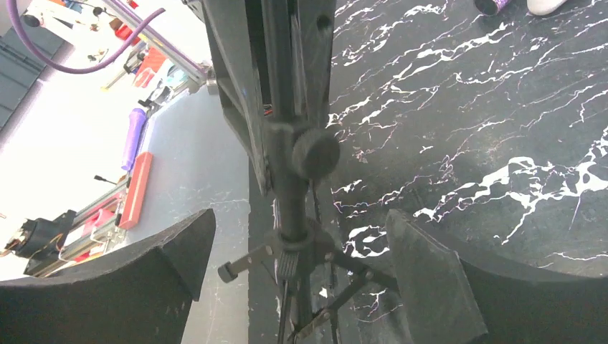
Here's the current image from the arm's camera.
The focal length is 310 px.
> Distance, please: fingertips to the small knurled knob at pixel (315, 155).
33 millimeters
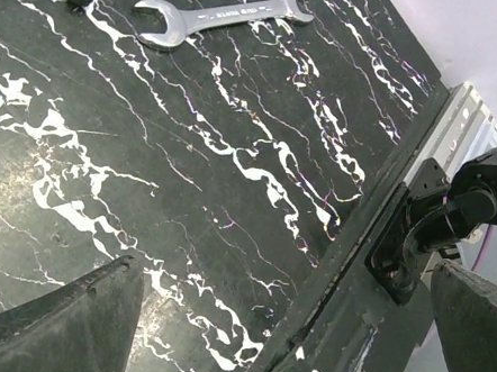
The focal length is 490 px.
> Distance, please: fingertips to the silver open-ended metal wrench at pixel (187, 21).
362 millimeters
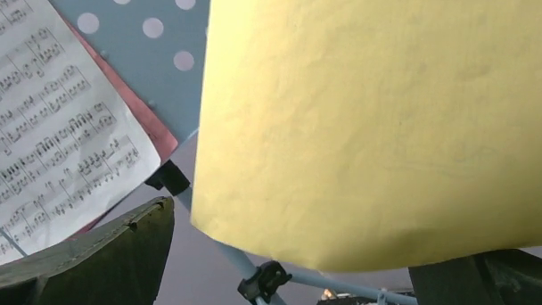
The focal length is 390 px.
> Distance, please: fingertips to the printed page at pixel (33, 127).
330 millimeters
